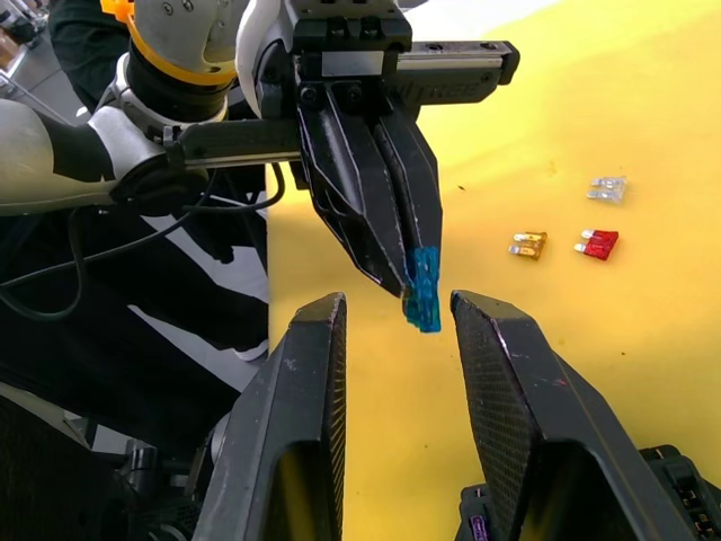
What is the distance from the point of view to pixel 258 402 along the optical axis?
6.4cm

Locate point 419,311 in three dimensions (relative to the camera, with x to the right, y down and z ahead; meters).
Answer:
(0.014, 0.011, 0.102)

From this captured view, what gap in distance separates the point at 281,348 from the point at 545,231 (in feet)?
0.746

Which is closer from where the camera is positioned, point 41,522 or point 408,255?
point 408,255

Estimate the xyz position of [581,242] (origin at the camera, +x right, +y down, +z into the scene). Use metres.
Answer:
(0.127, -0.013, 0.247)

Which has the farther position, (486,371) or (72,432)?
(72,432)

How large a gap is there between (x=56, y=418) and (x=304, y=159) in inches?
10.03

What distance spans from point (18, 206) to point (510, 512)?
26.9cm

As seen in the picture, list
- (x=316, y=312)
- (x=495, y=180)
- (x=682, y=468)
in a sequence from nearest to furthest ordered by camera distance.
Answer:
(x=316, y=312) < (x=682, y=468) < (x=495, y=180)

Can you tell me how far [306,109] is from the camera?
0.415ft

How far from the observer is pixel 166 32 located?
0.202 meters

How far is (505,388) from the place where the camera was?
0.068 meters

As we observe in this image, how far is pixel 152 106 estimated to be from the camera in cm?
25.1

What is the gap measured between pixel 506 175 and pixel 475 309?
232 millimetres

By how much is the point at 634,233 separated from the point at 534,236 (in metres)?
0.052

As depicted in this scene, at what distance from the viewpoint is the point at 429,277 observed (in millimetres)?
103

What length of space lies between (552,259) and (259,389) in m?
0.222

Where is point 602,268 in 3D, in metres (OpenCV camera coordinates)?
(0.131, 0.002, 0.234)

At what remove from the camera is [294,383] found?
6.6 cm

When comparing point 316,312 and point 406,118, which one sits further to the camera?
point 406,118

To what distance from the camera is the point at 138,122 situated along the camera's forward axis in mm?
258

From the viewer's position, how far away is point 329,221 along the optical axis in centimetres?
12.5

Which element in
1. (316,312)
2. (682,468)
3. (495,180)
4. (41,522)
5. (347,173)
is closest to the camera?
(316,312)
